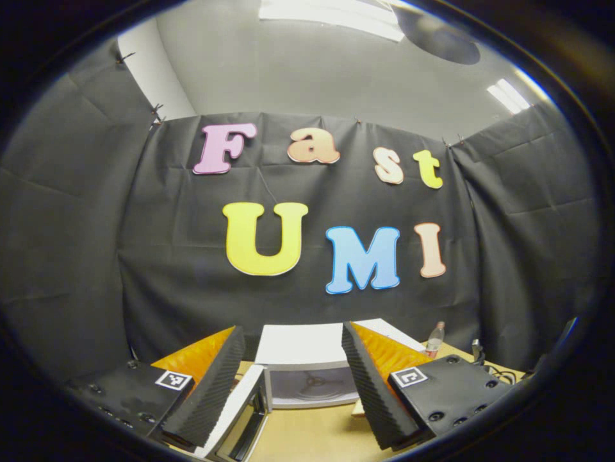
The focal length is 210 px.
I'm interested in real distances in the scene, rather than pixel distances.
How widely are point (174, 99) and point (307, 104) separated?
1529mm

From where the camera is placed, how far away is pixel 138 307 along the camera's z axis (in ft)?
1.978

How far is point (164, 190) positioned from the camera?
2.413 feet

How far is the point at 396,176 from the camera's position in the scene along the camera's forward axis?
3.140ft

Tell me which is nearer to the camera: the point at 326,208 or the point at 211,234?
the point at 211,234

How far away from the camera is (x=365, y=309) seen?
806 mm

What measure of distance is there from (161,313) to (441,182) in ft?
5.366

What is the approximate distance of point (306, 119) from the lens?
987mm

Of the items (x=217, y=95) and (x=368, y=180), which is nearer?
(x=368, y=180)

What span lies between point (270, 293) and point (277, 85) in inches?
91.20

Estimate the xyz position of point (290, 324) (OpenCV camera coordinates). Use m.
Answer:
(-0.062, 0.427, 0.747)

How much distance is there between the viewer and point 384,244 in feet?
2.865

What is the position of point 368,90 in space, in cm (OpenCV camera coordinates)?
(72.2, -177.2, 169.4)

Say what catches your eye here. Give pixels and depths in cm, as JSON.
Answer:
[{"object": "microwave oven", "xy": [307, 360], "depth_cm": 38.5}]

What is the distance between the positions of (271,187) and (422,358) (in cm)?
86.5

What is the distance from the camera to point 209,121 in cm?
87.1

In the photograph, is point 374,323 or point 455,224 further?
point 455,224

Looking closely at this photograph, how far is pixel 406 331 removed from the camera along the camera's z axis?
2.589ft
